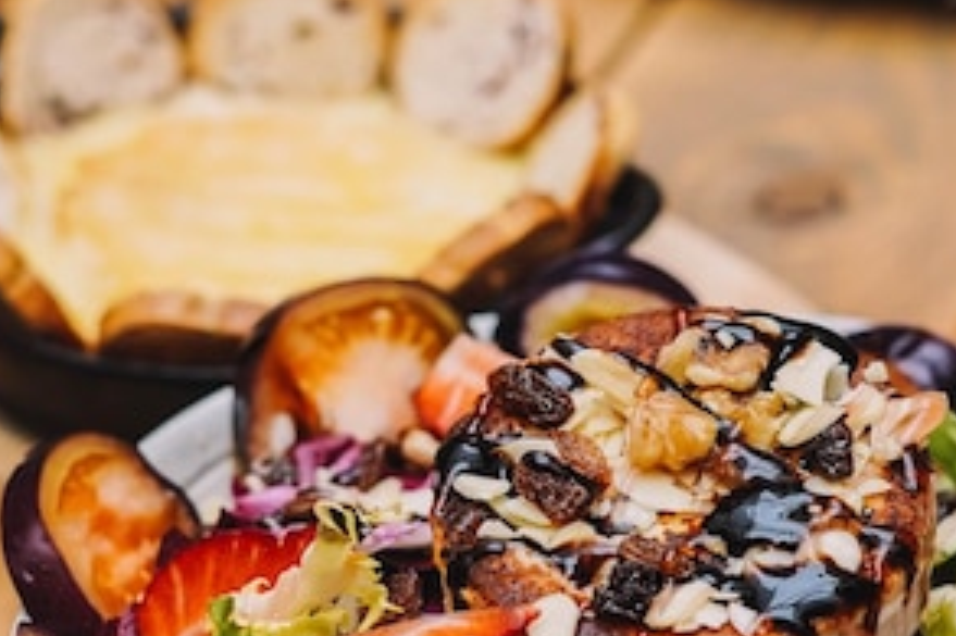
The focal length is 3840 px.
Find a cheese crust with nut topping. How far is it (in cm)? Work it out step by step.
Location: (690, 523)
Endpoints: (435, 543), (931, 503)
Span in pixels = sqrt((931 - 435)**2 + (543 - 503)**2) = 498 px
Actual span ~ 8.7 cm
Distance = focal length * actual span / span in pixels = 3840 * 8.7 / 498 = 67.1 cm
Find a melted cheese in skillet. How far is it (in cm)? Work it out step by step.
Location: (243, 200)
Endpoints: (21, 213), (517, 174)
Span in pixels = sqrt((517 - 21)**2 + (213 - 174)**2) = 498 px
Actual span ~ 11.1 cm
Distance = focal length * actual span / span in pixels = 3840 * 11.1 / 498 = 85.6 cm
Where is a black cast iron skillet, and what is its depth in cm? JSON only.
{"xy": [40, 360], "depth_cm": 80.1}
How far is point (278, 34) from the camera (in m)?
0.891
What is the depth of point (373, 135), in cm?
87.9
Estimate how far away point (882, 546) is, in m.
0.666
